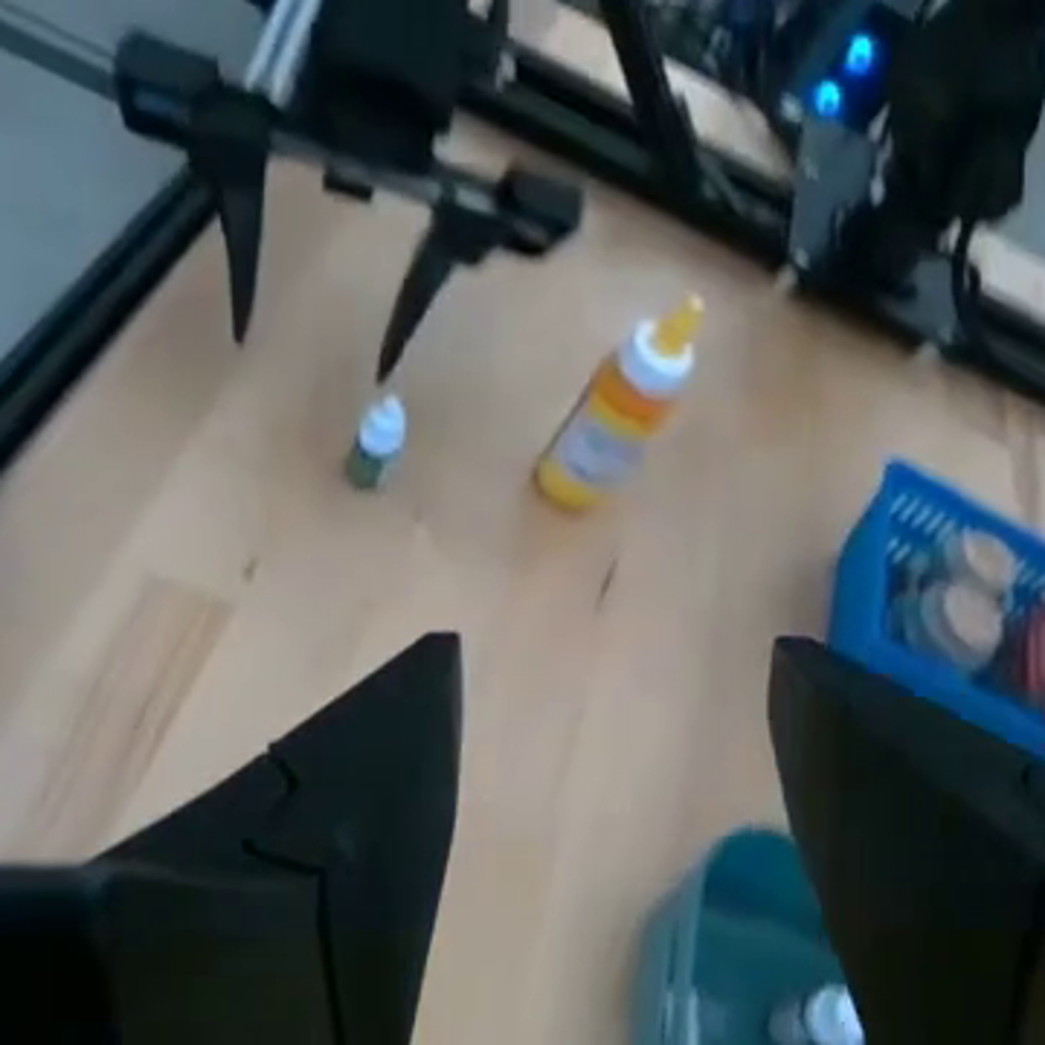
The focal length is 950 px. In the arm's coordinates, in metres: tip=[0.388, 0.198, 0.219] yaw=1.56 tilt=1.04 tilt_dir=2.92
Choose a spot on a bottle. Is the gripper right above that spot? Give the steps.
Bottle: at (622, 407)
Going straight down, the gripper lands at: (315, 1010)
Gap right in the picture ≈ 0.082 m
Gap up in the picture ≈ 0.212 m
Picture right, in the arm's axes = (cos(yaw), sin(yaw)) = (cos(1.56), sin(1.56)) = (0.011, 1.000)
Picture up, in the arm's axes = (-sin(yaw), cos(yaw)) = (-1.000, 0.011)
Move = gap right × picture right + gap up × picture up = 0.082 × (0.011, 1.000) + 0.212 × (-1.000, 0.011) = (-0.211, 0.084) m
Goal = tip + move = (0.388, 0.198) + (-0.211, 0.084) = (0.177, 0.282) m
Length of the move = √((-0.211)² + 0.084²) = 0.227 m
Lined up (within 0.02 m)? 0.227 ≥ 0.02, so no
